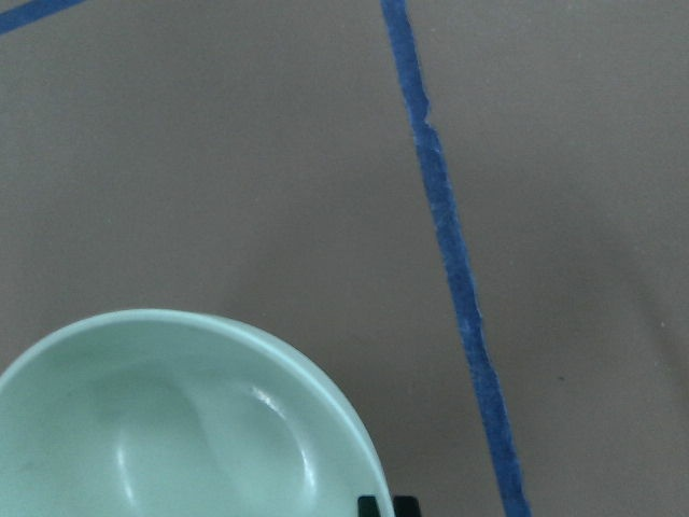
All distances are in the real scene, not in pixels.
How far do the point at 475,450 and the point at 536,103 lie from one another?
135mm

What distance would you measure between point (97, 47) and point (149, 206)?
0.252 ft

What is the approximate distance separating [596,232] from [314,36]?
0.443 feet

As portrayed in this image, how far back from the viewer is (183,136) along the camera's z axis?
21.7 centimetres

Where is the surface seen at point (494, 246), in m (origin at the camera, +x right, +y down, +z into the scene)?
(0.057, -0.004, 0.191)

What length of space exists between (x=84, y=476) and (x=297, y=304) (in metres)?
0.103

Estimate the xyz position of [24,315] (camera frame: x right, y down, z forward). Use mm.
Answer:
(-151, 27, 233)

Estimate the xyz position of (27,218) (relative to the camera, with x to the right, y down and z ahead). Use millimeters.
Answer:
(-149, -18, 233)

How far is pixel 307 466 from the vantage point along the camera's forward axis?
7.49 inches

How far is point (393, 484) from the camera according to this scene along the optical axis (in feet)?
0.654

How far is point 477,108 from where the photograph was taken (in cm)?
19.2

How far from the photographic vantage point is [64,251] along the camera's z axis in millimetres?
229

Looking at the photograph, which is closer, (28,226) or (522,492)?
(522,492)

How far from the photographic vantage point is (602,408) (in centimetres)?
18.4

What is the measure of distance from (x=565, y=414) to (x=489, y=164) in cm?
9.9

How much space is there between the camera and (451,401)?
0.639ft

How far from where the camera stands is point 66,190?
229 mm

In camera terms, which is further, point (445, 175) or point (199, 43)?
point (199, 43)

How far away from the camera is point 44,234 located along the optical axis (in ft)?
0.758

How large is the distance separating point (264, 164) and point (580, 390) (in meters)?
0.153

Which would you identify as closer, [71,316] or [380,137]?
[380,137]
